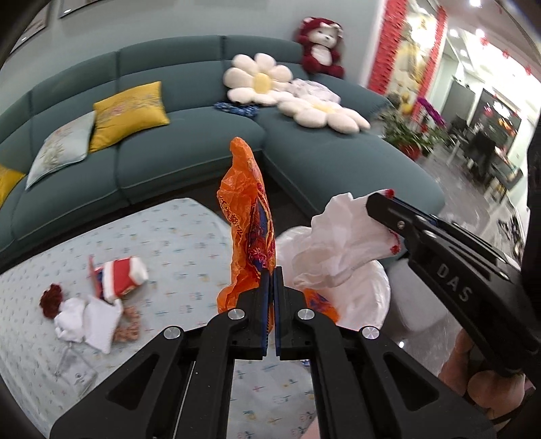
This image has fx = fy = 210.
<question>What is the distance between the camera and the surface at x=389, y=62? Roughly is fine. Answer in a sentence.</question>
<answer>Its depth is about 125 centimeters.</answer>
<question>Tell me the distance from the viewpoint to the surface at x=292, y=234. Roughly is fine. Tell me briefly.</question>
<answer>Roughly 41 centimeters from the viewpoint.</answer>
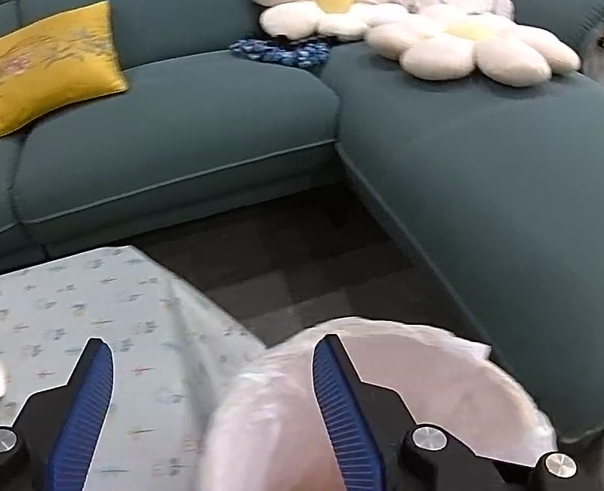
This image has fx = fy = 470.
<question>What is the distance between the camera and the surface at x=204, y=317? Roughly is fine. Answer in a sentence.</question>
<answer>Its depth is about 54 centimeters.</answer>
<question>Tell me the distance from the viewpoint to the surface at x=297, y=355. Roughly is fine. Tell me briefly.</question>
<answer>Roughly 37 centimeters from the viewpoint.</answer>
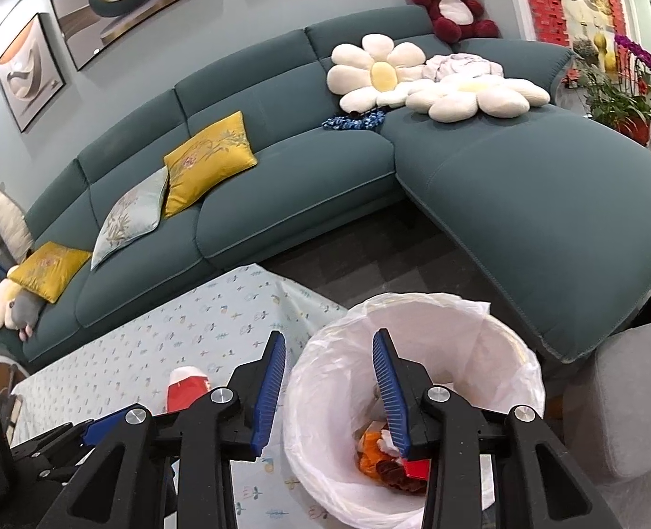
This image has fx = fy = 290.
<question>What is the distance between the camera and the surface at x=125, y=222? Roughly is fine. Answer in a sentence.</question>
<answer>Its depth is about 97 centimeters.</answer>
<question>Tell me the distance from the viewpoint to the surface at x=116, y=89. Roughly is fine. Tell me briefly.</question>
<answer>Roughly 109 centimeters from the viewpoint.</answer>
